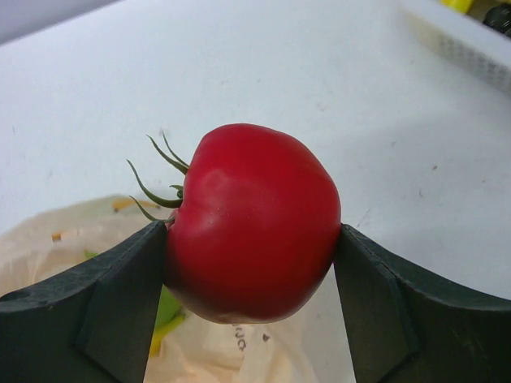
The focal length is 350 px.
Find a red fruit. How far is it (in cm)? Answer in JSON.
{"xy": [256, 180], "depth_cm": 12.0}
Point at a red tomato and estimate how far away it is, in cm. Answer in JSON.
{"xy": [252, 225], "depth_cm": 11.6}
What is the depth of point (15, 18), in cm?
59.5
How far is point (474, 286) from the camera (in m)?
0.298
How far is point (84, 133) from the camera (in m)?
0.513
